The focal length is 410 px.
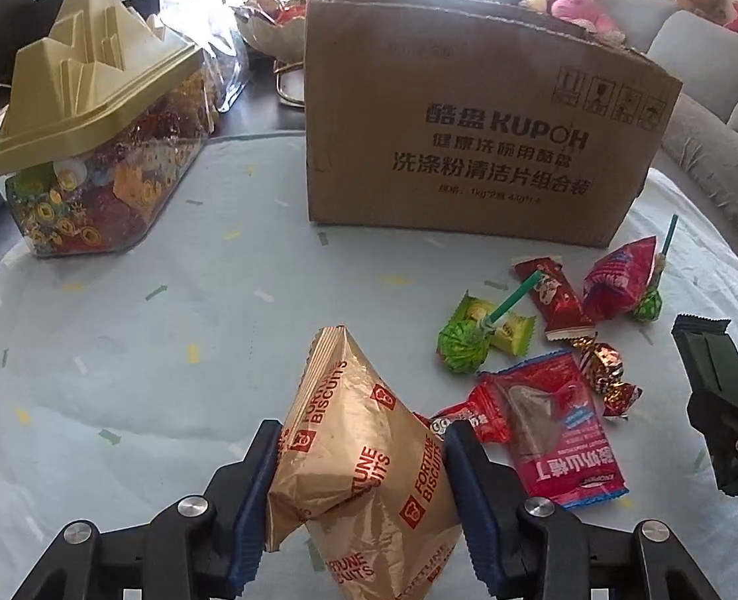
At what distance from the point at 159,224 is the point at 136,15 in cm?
18.1

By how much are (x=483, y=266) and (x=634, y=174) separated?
0.426 ft

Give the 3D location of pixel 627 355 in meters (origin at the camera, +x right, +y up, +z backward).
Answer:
(0.157, -0.031, -0.210)

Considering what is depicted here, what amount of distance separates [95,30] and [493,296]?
32.9 centimetres

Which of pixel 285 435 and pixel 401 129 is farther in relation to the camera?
pixel 401 129

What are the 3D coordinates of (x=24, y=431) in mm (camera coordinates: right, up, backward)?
(-183, -66, -150)

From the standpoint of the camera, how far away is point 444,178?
24.2 cm

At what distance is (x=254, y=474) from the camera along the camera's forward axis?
0.274 feet

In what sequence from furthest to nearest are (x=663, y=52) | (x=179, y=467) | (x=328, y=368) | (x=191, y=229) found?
(x=663, y=52), (x=191, y=229), (x=179, y=467), (x=328, y=368)

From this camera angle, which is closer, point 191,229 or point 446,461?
point 446,461

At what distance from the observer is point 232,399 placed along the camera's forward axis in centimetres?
17.9

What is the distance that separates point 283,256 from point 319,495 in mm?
185

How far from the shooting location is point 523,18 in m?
0.269

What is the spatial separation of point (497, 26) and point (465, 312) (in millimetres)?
154

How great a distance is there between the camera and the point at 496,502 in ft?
0.245

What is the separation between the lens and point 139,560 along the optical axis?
0.058 metres

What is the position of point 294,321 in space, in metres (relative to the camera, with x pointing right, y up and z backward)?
(-0.040, -0.011, -0.214)

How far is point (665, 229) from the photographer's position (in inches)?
12.60

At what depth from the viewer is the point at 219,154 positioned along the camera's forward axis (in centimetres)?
34.5

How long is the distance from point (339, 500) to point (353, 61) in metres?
0.198

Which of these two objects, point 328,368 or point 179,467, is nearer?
point 328,368

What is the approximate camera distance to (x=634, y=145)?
210mm

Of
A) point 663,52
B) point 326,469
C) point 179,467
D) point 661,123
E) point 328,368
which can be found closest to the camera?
point 326,469
